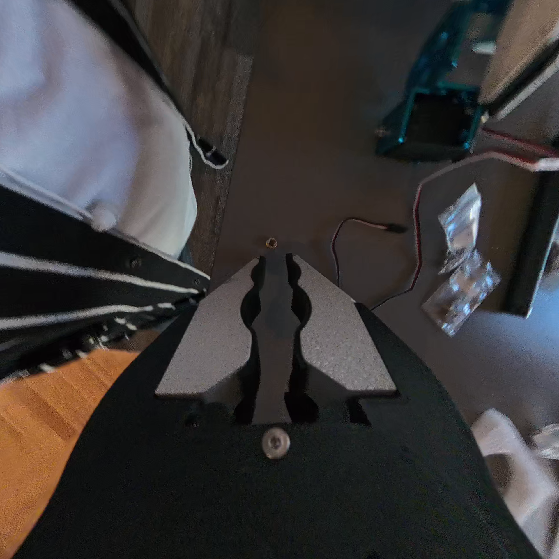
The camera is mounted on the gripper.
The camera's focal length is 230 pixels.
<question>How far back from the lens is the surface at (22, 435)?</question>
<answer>1049 millimetres</answer>
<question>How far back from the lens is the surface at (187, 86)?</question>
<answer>1043 millimetres</answer>
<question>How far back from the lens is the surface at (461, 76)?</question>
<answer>176 millimetres</answer>
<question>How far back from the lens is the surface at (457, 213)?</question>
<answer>163 millimetres</answer>
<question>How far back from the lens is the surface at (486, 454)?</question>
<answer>208 millimetres</answer>
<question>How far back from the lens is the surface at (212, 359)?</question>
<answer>73 millimetres</answer>
